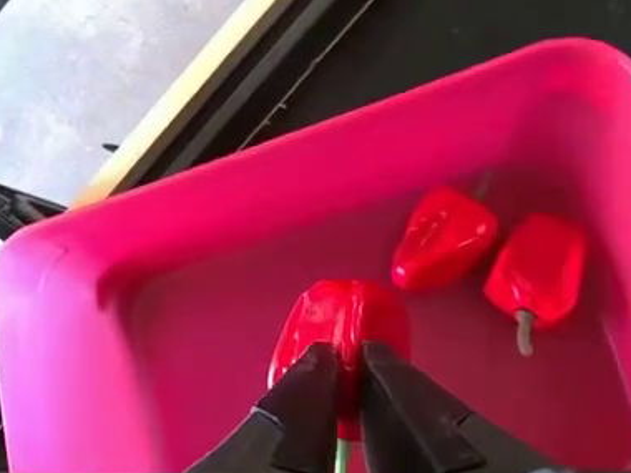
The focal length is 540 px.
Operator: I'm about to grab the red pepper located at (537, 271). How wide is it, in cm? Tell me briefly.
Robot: Just about 3.3 cm.
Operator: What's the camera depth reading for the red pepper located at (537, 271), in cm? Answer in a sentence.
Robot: It's roughly 16.2 cm from the lens.
